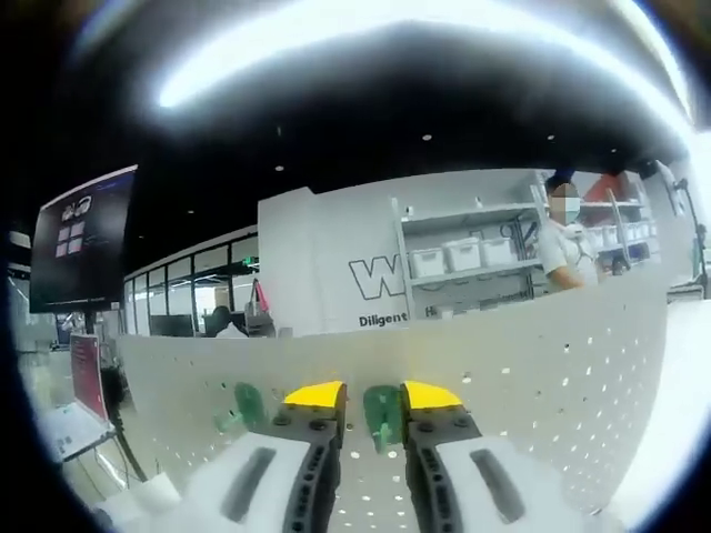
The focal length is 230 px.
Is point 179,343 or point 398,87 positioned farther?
point 398,87

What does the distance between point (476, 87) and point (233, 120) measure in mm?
2222

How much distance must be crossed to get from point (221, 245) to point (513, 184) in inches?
188.26

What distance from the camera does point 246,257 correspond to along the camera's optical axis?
3561mm

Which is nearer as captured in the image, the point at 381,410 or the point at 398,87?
the point at 381,410

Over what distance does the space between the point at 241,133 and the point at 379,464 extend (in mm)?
2513

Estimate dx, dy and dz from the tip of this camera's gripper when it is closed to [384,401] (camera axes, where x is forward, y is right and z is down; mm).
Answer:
(0, -2, 23)

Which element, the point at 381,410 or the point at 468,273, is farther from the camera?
the point at 468,273

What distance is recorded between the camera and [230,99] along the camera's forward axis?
1298 millimetres

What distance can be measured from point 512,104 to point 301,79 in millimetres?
2021

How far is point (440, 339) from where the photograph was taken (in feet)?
0.419

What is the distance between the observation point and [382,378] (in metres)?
0.130

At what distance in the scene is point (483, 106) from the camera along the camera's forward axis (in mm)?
1681

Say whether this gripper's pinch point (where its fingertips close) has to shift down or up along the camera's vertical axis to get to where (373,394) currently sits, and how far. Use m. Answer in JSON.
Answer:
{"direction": "down", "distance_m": 0.019}

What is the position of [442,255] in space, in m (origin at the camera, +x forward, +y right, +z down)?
(2.032, 0.653, -0.150)

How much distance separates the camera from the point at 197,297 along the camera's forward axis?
3.649m

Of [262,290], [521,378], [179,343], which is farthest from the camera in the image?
[262,290]

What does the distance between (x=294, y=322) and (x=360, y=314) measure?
76.2 centimetres

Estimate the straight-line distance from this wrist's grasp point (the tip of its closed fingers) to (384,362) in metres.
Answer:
0.005

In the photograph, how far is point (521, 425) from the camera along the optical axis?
4.39 inches

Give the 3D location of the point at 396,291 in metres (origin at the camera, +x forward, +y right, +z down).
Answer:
(2.603, 0.294, 0.209)

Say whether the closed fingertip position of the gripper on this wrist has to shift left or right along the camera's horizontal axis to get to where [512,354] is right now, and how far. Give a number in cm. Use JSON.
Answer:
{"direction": "right", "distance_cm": 7.7}

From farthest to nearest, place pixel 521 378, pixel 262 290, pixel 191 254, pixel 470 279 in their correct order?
pixel 191 254 > pixel 262 290 > pixel 470 279 > pixel 521 378

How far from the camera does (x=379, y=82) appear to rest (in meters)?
1.484

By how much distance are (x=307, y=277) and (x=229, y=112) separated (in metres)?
1.963

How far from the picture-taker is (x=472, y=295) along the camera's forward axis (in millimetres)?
2473

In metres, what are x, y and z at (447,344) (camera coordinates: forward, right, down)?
(0.127, 0.045, 0.042)
